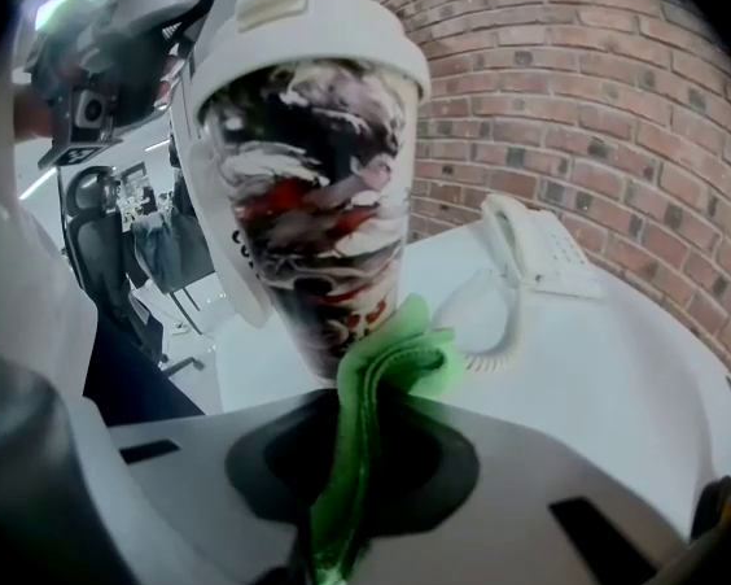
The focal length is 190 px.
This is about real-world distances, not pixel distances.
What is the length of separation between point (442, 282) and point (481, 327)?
86mm

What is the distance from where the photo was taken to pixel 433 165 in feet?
1.668

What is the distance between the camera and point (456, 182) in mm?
479

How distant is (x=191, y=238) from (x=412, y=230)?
1127 millimetres

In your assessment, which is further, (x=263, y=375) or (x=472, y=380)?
(x=263, y=375)

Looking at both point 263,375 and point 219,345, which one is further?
point 219,345

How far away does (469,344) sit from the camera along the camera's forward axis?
0.169 m

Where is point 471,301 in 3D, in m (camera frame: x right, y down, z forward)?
(0.122, 0.011, 0.212)

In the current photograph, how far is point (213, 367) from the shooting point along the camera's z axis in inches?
38.89

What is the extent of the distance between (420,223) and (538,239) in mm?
469

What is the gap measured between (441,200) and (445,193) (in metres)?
0.024

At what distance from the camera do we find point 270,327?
0.656 ft

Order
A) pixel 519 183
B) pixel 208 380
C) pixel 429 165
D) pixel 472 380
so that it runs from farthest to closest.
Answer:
pixel 208 380 → pixel 429 165 → pixel 519 183 → pixel 472 380

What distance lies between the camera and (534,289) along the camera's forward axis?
0.640 feet

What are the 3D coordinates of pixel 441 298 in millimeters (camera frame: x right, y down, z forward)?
(90, 8, 225)

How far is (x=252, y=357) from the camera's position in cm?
17.2

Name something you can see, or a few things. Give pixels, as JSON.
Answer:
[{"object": "green cloth", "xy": [392, 361]}, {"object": "drink container", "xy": [314, 179]}]

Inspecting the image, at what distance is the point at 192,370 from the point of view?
0.965 metres
